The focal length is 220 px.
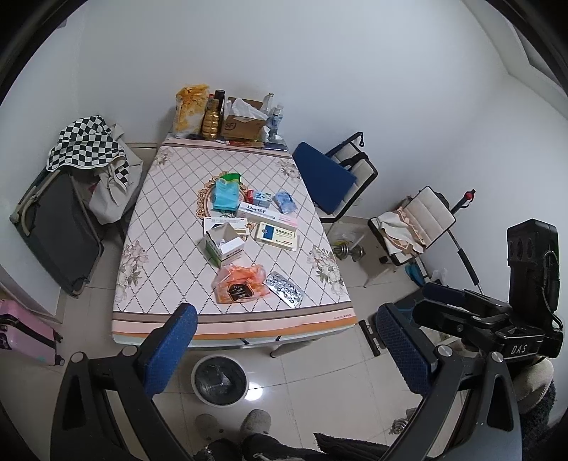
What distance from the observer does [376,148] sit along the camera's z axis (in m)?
1.414

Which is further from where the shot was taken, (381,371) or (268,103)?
(381,371)

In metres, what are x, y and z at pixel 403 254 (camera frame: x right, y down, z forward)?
(0.848, 0.098, 1.415)

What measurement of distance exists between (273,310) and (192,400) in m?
0.797

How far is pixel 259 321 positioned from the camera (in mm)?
512

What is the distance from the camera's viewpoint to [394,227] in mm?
1512

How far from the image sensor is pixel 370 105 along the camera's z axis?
1114 millimetres

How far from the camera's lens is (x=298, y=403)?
38.06 inches

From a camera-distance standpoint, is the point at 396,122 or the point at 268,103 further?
the point at 396,122

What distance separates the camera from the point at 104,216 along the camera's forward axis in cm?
80.8

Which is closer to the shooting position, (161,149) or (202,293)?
(202,293)

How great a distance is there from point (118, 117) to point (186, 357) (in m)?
1.396

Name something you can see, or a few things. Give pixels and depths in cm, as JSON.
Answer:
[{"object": "table", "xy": [149, 280], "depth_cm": 47.0}, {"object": "blue packet", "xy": [225, 193], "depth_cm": 70.9}]

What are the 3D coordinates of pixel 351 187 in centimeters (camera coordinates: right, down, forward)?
(39.2, -32.3, 123.6)

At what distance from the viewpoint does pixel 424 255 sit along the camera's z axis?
2004 mm

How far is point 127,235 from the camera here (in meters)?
0.513

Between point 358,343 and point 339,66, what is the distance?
1741 millimetres

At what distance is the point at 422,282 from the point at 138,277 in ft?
7.599
